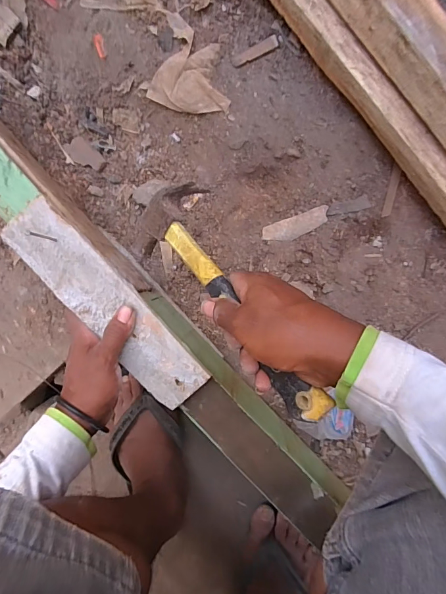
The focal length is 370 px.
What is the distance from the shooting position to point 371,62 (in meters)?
0.387

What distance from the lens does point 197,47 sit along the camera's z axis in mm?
452

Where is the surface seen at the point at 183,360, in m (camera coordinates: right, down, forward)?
(-0.042, 0.068, 0.392)

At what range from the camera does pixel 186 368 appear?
392 millimetres

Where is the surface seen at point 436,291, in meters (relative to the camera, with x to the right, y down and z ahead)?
(0.279, -0.007, 0.478)

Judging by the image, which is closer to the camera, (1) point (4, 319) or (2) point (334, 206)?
(2) point (334, 206)

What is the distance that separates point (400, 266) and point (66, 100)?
517 millimetres

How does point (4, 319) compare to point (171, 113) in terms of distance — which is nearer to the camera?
point (171, 113)

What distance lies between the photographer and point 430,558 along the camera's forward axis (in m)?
0.236

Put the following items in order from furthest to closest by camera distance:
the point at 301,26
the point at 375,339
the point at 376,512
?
the point at 301,26
the point at 376,512
the point at 375,339

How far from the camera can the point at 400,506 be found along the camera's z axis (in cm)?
26.4

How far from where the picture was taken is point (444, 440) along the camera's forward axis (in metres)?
0.206

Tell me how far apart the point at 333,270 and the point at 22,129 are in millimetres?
489

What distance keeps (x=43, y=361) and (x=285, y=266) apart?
39.0 centimetres

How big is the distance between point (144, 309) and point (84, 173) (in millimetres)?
264

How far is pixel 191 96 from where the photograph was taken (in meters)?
0.463

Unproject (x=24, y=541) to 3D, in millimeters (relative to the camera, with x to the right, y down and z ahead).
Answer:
(-108, 132, 200)

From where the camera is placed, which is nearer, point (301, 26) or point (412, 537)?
point (412, 537)

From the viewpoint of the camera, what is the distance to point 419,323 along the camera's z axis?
0.488 metres

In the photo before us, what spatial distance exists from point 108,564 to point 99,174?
18.16 inches

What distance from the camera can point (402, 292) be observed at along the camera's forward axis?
19.24 inches

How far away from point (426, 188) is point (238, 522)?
536 mm

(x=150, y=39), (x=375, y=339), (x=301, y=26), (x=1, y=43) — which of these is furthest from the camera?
(x=1, y=43)
